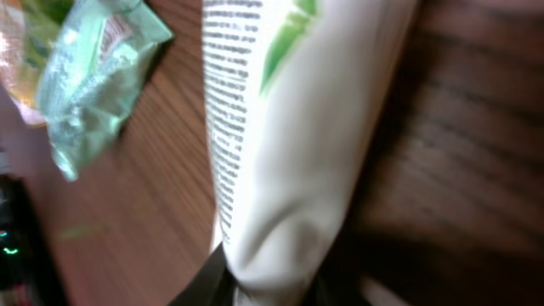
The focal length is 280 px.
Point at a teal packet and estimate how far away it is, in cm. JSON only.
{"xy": [114, 32], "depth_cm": 14.7}
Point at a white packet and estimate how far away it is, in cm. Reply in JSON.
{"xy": [301, 54], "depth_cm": 5.9}
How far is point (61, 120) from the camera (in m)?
0.180
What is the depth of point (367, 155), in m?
0.089
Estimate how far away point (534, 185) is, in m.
0.065
